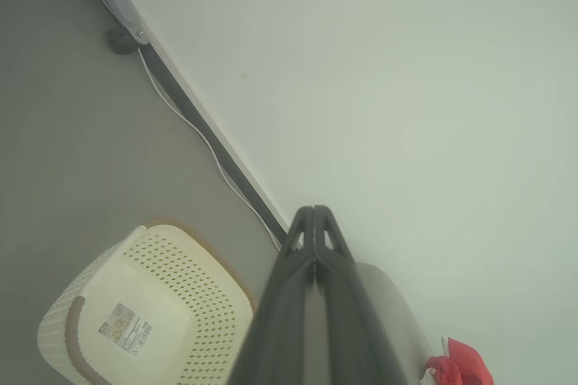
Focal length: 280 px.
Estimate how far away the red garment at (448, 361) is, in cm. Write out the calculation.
Actual span ≈ 12.6 cm
Edges: (426, 361), (483, 361)
Span in the image = 483 - 426 = 57 px
Distance from the camera = focal length × actual span / span in the image = 280 × 12.6 / 57 = 61.9 cm
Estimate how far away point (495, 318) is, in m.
1.09
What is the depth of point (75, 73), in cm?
53.2
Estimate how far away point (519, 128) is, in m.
0.67
